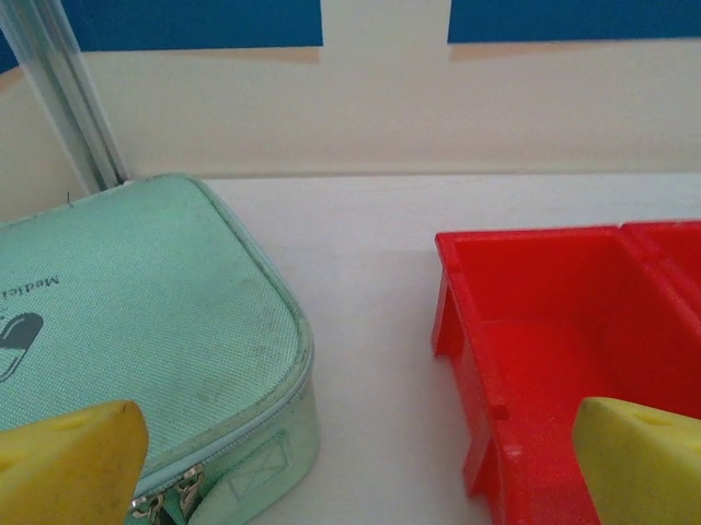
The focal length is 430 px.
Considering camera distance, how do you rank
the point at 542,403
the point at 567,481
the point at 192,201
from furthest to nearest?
the point at 192,201 > the point at 542,403 > the point at 567,481

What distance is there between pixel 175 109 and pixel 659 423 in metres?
0.518

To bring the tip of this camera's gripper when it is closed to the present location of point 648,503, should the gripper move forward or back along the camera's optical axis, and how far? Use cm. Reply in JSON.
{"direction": "back", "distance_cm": 2.2}

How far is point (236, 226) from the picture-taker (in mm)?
262

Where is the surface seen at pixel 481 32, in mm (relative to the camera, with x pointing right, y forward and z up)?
(127, 418, 225)

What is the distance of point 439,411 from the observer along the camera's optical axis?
10.39 inches

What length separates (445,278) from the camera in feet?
0.831

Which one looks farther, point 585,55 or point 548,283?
point 585,55

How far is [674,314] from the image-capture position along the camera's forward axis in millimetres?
219

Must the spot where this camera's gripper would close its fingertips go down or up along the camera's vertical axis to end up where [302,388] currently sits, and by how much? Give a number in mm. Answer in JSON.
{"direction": "down", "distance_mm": 21}

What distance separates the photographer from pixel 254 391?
0.176m

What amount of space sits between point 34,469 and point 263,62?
0.451m

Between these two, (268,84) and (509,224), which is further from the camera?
(268,84)

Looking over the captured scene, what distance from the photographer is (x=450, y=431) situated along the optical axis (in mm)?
254

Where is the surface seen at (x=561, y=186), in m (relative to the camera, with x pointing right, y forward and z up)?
(0.224, 0.456, 0.080)

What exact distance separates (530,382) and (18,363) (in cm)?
28.2

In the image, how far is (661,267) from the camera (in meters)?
0.241

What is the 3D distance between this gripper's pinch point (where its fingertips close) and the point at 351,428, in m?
0.176

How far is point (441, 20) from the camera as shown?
1.355 ft

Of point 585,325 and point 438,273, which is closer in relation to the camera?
point 585,325

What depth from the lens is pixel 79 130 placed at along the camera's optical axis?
0.470 metres

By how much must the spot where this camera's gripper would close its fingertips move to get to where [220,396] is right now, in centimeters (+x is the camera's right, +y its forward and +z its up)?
(-5.5, 8.2, -2.0)

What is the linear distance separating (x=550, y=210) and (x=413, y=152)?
0.167 meters

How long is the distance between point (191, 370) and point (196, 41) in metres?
0.377

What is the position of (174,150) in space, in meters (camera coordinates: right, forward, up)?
(-0.212, 0.514, 0.134)

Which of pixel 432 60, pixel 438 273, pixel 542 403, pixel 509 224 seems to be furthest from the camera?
pixel 432 60

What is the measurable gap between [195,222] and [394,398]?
16.7 centimetres
